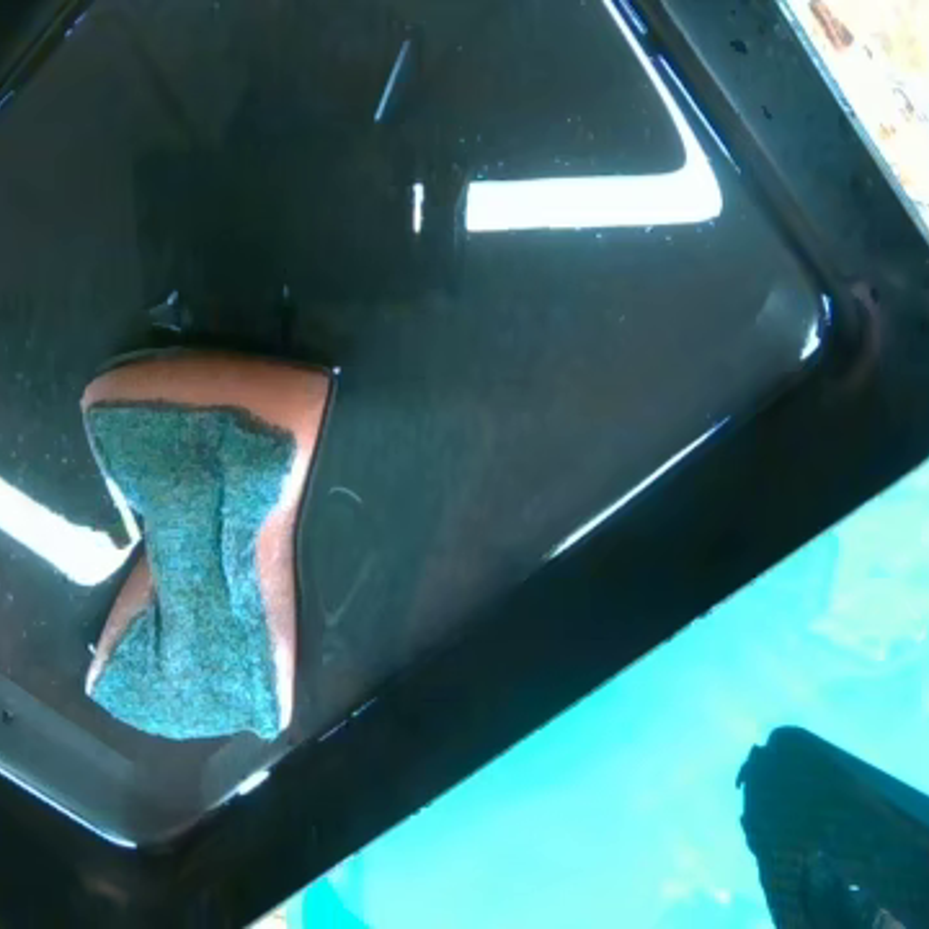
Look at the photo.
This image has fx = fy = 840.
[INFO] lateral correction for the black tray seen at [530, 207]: right
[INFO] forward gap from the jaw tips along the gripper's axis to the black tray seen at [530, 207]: 0.121 m
